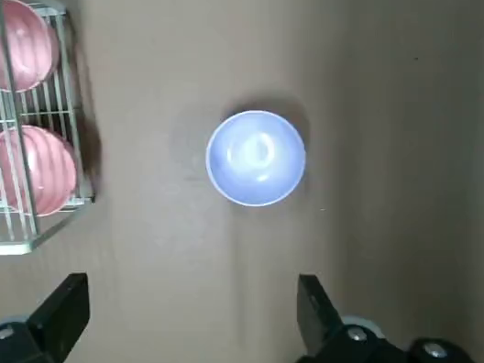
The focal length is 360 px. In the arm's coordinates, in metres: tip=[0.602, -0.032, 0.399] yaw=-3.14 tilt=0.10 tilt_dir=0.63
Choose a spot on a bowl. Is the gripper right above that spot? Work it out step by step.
Bowl: pixel (256, 156)
Going straight down, the gripper lands at: (234, 151)
Gap right in the picture: about 0.033 m
Gap up in the picture: about -0.007 m
Picture right, in the arm's axes = (cos(yaw), sin(yaw)) = (cos(-3.14), sin(-3.14)) = (-1.000, -0.002)
Picture up, in the arm's axes = (-sin(yaw), cos(yaw)) = (0.002, -1.000)
Move = gap right * picture right + gap up * picture up = 0.033 * (-1.000, -0.002) + (-0.007) * (0.002, -1.000) = (-0.033, 0.007) m
New position = tip + move = (0.602, -0.032) + (-0.033, 0.007) = (0.569, -0.025) m
Length of the move = sqrt((-0.033)^2 + 0.007^2) = 0.034 m
Lined up (within 0.02 m)? 0.034 >= 0.02, so no
